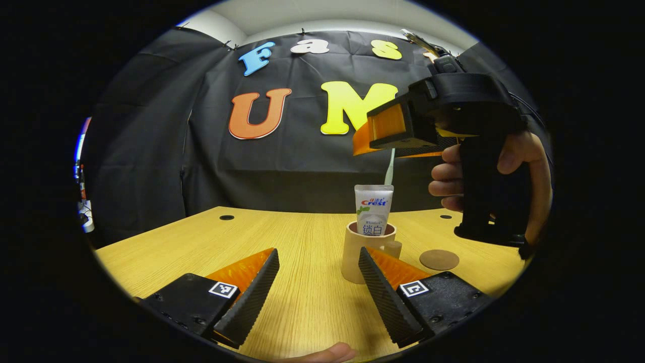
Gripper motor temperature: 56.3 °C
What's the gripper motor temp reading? It's reading 56.3 °C.
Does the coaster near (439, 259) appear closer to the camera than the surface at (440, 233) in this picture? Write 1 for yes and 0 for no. 1
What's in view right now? A wooden table holds a mug with a toothpaste tube in it and a round coaster, with a hand-held gripper at the right and colourful letters on a black cloth behind.
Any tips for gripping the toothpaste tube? Pinch it lightly and lift straight up, since squeezing hard could deform it or push paste out.
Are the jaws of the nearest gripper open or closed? They're open, with a clear gap between them.
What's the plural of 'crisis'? The plural is 'crises'.
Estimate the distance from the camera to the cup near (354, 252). 19.7 cm
